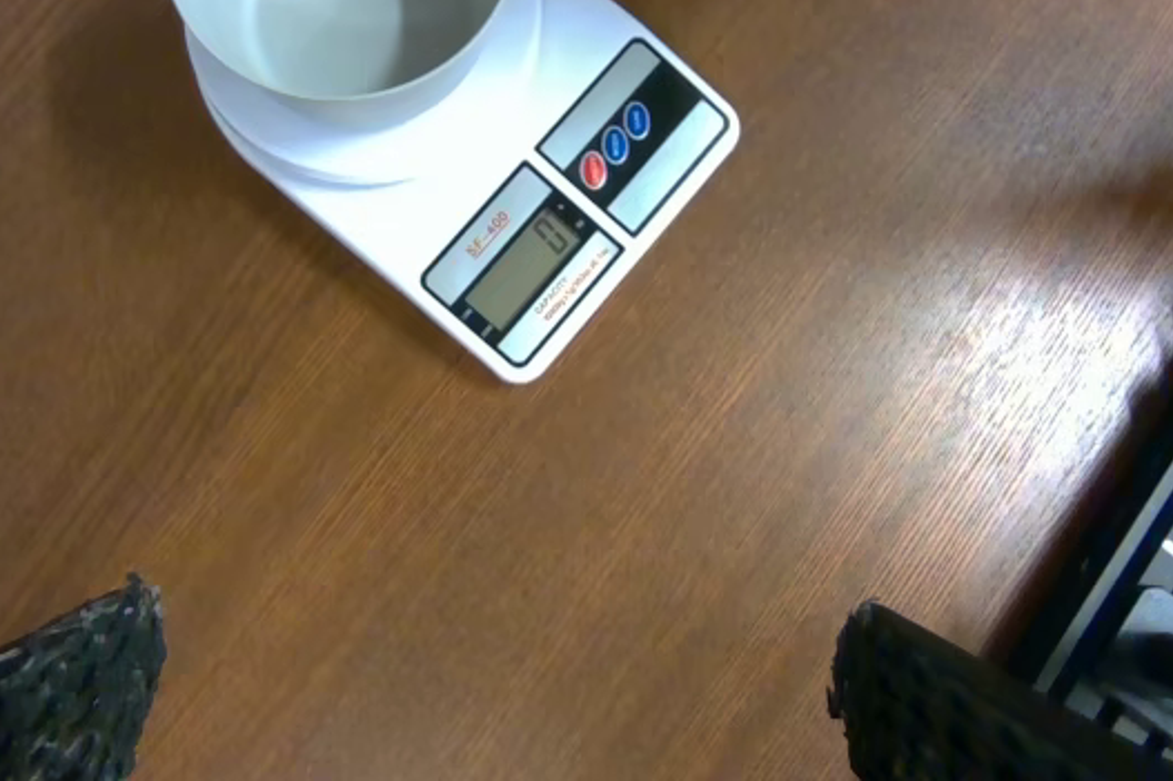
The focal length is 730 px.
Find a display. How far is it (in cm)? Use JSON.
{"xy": [541, 248], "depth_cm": 29.6}
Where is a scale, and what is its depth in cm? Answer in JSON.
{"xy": [501, 201], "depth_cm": 29.5}
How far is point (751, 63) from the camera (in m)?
0.328
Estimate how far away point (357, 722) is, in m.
0.290
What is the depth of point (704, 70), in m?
0.327
